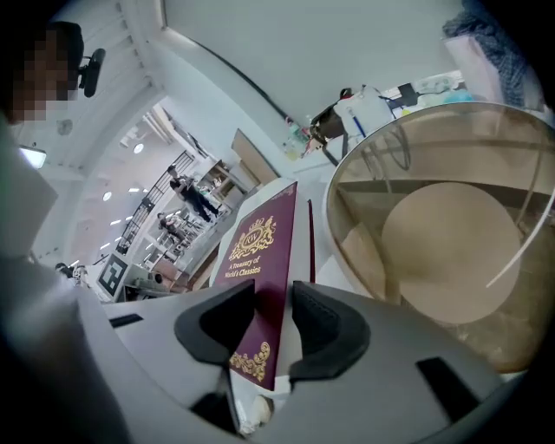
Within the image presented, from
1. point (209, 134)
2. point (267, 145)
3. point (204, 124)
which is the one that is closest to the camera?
point (267, 145)

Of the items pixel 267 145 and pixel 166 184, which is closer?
pixel 267 145

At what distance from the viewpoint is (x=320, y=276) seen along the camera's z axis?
360mm

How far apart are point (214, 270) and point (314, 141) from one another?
1120mm

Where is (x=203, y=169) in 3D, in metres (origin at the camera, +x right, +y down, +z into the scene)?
(-1.272, -0.836, 2.060)

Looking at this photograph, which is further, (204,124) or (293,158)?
(204,124)

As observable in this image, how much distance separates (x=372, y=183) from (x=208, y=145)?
3.147 meters

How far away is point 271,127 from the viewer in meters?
1.031

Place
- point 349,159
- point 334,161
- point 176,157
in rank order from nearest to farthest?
point 349,159, point 334,161, point 176,157

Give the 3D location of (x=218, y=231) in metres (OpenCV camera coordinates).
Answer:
(-0.973, 0.253, 2.132)

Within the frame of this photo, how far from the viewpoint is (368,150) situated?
34.7cm

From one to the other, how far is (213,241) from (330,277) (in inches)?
81.92

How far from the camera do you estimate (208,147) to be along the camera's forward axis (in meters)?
2.678

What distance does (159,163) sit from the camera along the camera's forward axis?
5.292 m

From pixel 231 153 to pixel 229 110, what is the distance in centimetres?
107.8

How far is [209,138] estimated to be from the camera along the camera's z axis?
2.079 metres

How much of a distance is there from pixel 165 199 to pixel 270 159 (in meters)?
7.412

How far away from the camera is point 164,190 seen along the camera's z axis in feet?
19.093

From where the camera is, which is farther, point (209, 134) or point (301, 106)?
point (209, 134)

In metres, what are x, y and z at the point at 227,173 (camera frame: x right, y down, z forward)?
(-0.840, -0.770, 2.148)

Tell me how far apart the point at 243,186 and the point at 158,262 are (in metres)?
2.030

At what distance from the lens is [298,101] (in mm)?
808

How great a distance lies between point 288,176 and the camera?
1433 millimetres
